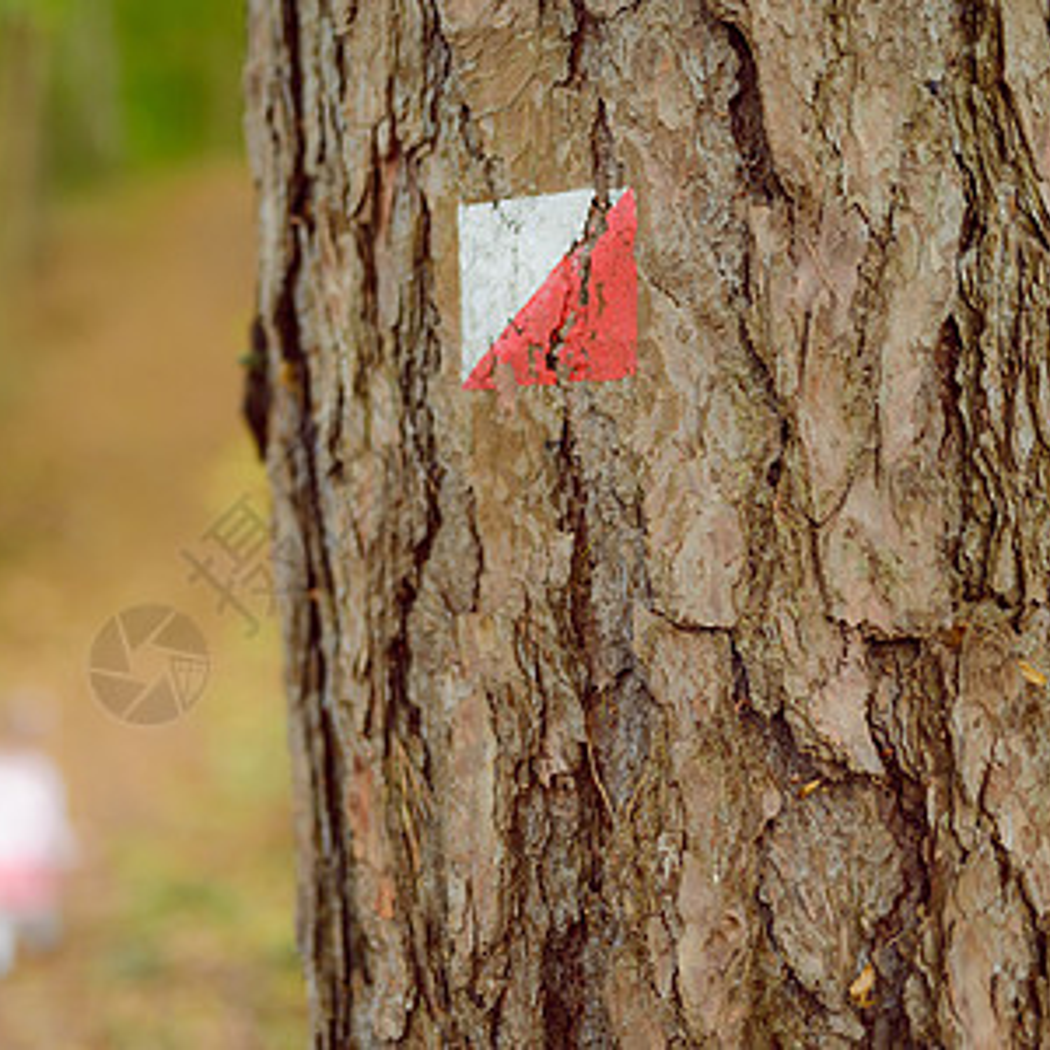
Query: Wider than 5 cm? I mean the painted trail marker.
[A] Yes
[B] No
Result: A
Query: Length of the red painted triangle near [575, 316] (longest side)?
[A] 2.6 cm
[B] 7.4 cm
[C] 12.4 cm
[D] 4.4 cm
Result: C
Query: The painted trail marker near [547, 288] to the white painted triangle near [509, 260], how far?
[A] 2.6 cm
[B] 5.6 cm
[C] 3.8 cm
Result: A
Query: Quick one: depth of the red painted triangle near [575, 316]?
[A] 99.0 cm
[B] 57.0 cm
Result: A
